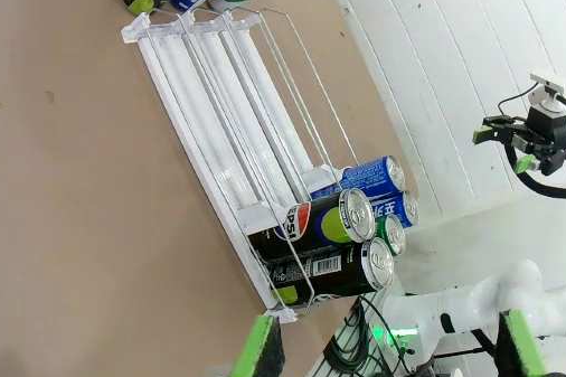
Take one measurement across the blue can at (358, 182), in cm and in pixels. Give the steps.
True size ≈ 13.8 cm
Endpoints: (310, 195), (403, 172)
Apparent size = √((403 − 310)² + (195 − 172)²) = 96 px
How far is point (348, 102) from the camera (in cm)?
82.0
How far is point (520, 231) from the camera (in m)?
1.820
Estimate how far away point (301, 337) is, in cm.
50.0
